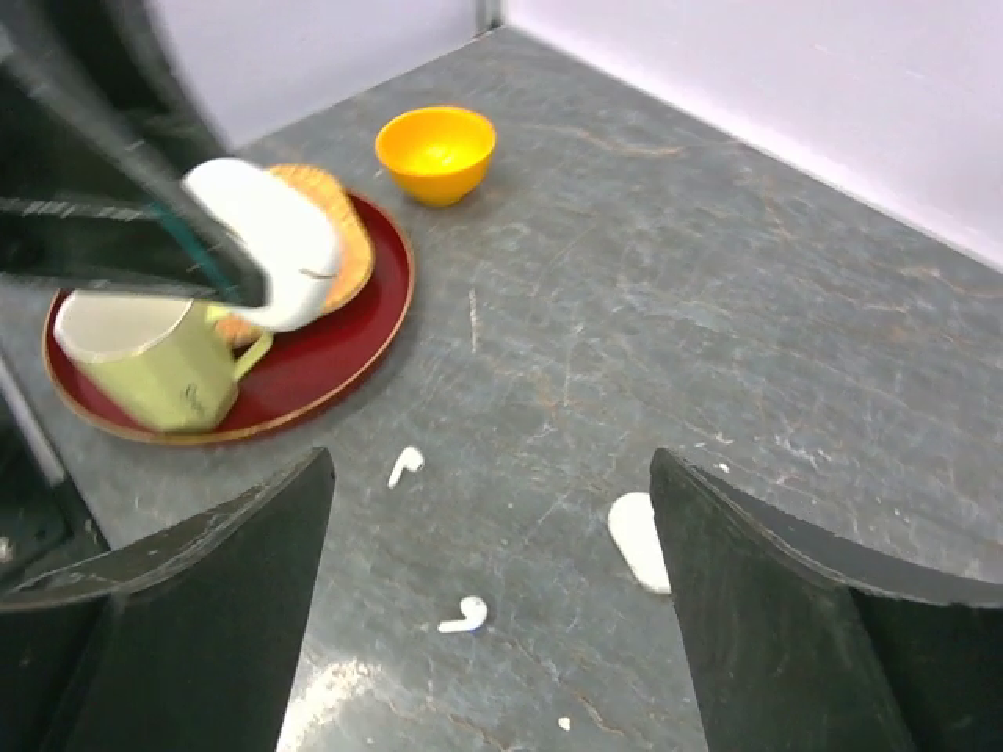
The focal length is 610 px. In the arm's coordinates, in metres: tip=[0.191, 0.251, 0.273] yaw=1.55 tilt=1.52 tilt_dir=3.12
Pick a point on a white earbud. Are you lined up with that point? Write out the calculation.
White earbud: at (472, 607)
Going straight down, the gripper lands at: (498, 685)
Error right in the picture ≈ -0.015 m
Error up in the picture ≈ 0.042 m
Picture right, in the arm's axes = (cos(yaw), sin(yaw)) = (cos(1.55), sin(1.55)) = (0.021, 1.000)
Picture up, in the arm's axes = (-sin(yaw), cos(yaw)) = (-1.000, 0.021)
Move = error right * picture right + error up * picture up = -0.015 * (0.021, 1.000) + 0.042 * (-1.000, 0.021) = (-0.042, -0.014) m
Goal = tip + move = (0.191, 0.251) + (-0.042, -0.014) = (0.149, 0.237) m
Length of the move = sqrt((-0.042)^2 + (-0.014)^2) = 0.044 m
Lined up (within 0.02 m)? 0.044 >= 0.02, so no
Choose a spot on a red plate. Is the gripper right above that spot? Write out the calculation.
Red plate: at (315, 364)
Going straight down, the gripper lands at: (498, 685)
Error right in the picture ≈ -0.145 m
Error up in the picture ≈ 0.235 m
Picture right, in the arm's axes = (cos(yaw), sin(yaw)) = (cos(1.55), sin(1.55)) = (0.021, 1.000)
Picture up, in the arm's axes = (-sin(yaw), cos(yaw)) = (-1.000, 0.021)
Move = error right * picture right + error up * picture up = -0.145 * (0.021, 1.000) + 0.235 * (-1.000, 0.021) = (-0.238, -0.140) m
Goal = tip + move = (0.191, 0.251) + (-0.238, -0.140) = (-0.047, 0.111) m
Length of the move = sqrt((-0.238)^2 + (-0.140)^2) = 0.276 m
Lined up (within 0.02 m)? 0.276 >= 0.02, so no
